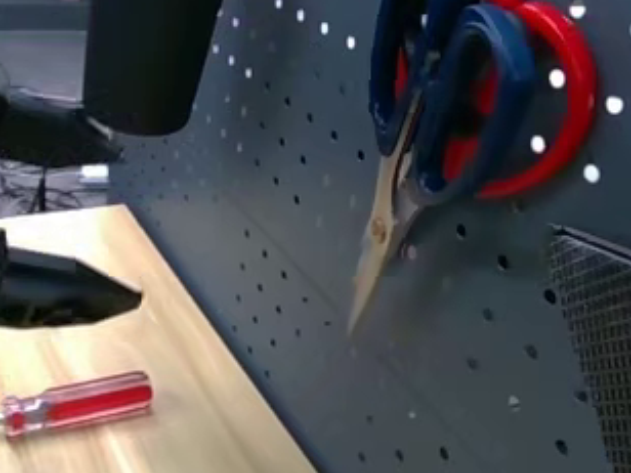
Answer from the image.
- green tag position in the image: no green tag in view
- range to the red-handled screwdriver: 44 centimetres
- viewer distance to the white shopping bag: no white shopping bag in this image
